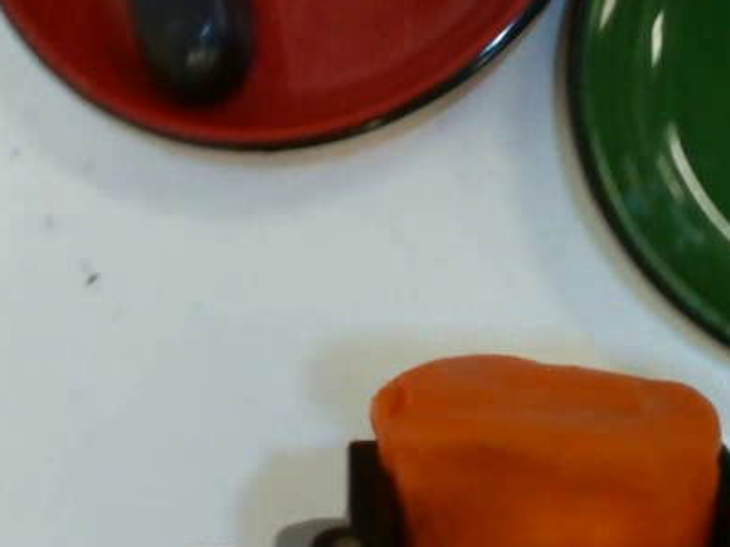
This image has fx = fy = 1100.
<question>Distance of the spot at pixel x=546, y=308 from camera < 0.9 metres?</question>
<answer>yes</answer>
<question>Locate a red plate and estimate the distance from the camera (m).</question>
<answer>x=350, y=30, 0.422 metres</answer>
